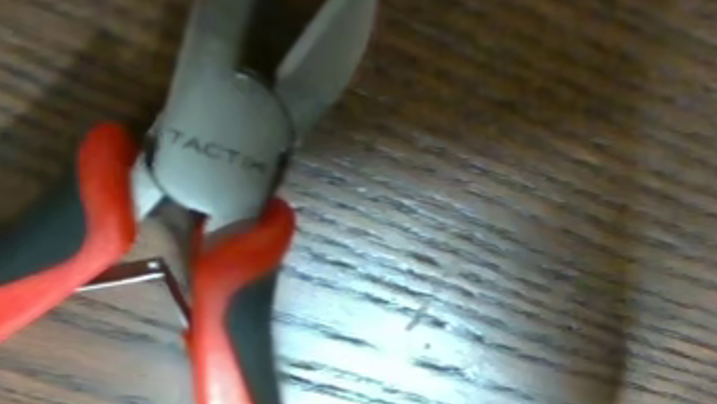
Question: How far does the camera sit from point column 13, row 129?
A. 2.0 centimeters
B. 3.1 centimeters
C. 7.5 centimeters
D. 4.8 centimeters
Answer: C. 7.5 centimeters

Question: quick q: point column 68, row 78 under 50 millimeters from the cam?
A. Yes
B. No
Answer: B. No

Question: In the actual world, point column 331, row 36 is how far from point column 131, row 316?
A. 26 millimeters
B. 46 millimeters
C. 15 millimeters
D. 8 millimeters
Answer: B. 46 millimeters

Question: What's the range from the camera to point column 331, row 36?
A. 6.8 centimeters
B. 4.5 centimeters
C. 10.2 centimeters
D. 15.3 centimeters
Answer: A. 6.8 centimeters

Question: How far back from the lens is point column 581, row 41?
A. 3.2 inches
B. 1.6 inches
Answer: A. 3.2 inches

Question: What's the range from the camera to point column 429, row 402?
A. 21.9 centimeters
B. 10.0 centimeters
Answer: B. 10.0 centimeters

